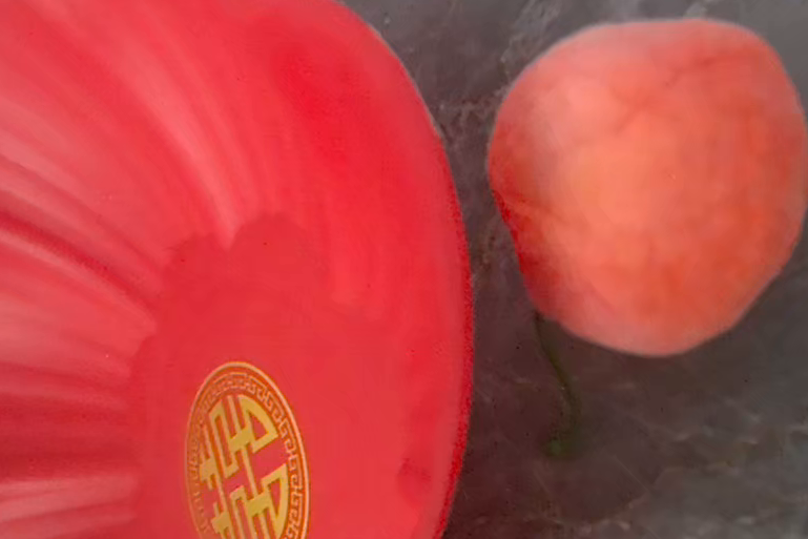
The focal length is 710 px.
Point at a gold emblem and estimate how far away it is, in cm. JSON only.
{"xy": [246, 451], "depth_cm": 19.2}
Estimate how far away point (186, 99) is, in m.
0.165
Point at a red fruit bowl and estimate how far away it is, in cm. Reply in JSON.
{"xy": [190, 311], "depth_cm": 20.7}
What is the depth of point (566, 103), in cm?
8.9
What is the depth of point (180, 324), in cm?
21.1
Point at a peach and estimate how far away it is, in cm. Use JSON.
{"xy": [653, 136], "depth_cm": 8.4}
